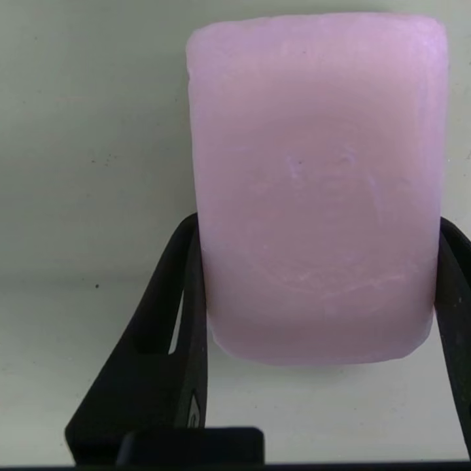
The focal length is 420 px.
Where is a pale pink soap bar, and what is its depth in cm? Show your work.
Pixel: (318, 89)
Opposite edges: (197, 196), (441, 183)
Size in pixels = √((441 − 197)² + (196 − 183)²) = 244 px
Real size ≈ 6.2 cm
Depth = focal length × real size / size in pixels = 420 × 6.2 / 244 = 10.7 cm
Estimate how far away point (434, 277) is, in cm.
11.2
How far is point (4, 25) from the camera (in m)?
0.117
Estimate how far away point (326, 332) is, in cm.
11.2
